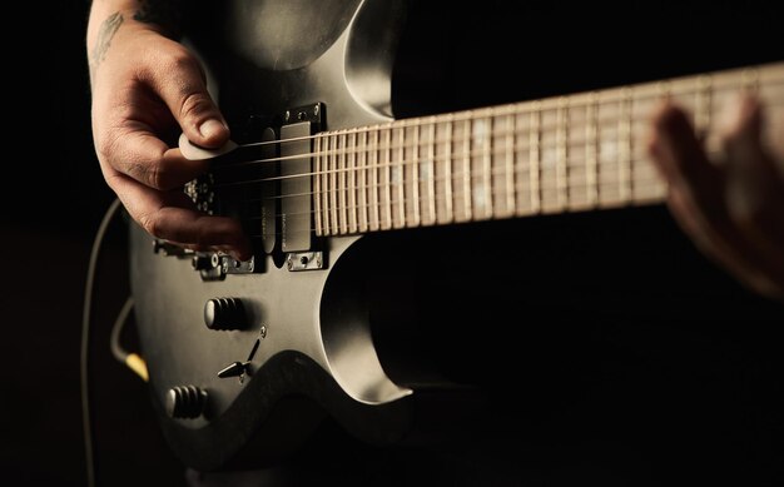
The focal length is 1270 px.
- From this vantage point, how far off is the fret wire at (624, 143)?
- 607 mm
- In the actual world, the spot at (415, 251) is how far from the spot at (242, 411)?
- 179 mm
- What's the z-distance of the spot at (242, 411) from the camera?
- 857 mm
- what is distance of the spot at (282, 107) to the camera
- 827 mm
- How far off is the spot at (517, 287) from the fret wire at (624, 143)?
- 153 mm
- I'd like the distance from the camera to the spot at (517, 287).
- 736 mm
